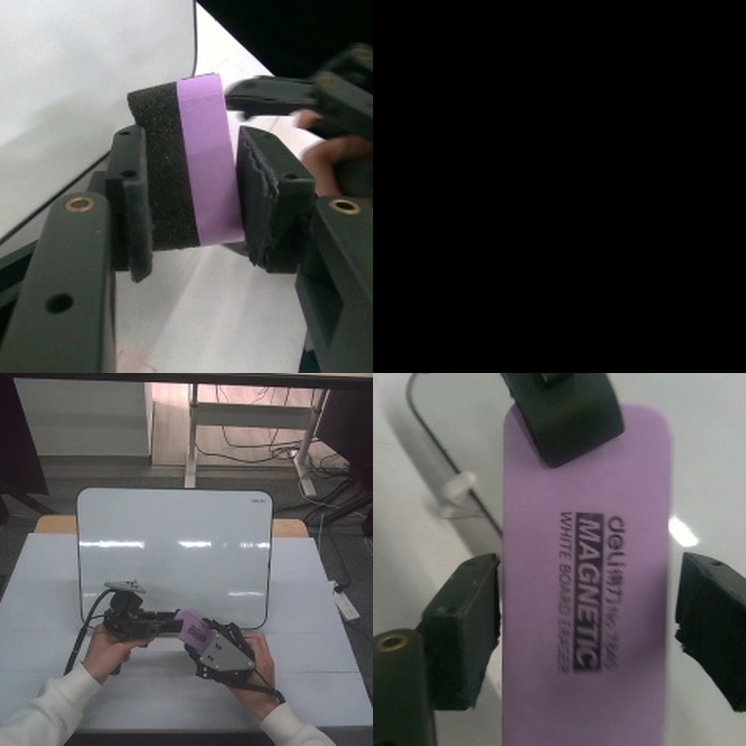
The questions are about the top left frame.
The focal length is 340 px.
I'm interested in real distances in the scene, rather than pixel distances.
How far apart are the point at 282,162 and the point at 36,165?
11.6 cm

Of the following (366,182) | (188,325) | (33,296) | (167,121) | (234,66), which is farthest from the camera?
(234,66)

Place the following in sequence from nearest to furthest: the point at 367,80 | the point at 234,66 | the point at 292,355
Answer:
1. the point at 367,80
2. the point at 292,355
3. the point at 234,66

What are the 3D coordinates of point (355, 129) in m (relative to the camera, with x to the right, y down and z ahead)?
(0.078, -0.026, 0.161)

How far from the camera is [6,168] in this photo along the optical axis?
14.4 cm

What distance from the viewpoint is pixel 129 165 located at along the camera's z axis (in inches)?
3.51

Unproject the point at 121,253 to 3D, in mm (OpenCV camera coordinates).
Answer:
(-17, 17, 86)

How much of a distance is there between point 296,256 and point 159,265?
0.459 feet

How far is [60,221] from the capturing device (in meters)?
0.071

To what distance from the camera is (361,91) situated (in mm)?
153

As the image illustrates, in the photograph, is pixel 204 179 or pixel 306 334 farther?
pixel 306 334

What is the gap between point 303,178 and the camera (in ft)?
0.282

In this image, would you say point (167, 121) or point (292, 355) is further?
point (292, 355)

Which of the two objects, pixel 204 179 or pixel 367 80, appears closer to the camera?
pixel 204 179

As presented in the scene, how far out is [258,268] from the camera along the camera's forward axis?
26.9 cm

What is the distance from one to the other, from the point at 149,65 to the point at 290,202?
16.9cm

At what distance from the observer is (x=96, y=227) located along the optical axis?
6.9cm

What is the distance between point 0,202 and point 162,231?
76mm

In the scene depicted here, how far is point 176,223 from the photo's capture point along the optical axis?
12.1 cm

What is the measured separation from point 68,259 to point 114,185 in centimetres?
2.7

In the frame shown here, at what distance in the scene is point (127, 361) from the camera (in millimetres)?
180

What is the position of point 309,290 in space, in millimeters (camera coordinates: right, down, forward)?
(29, 25, 82)
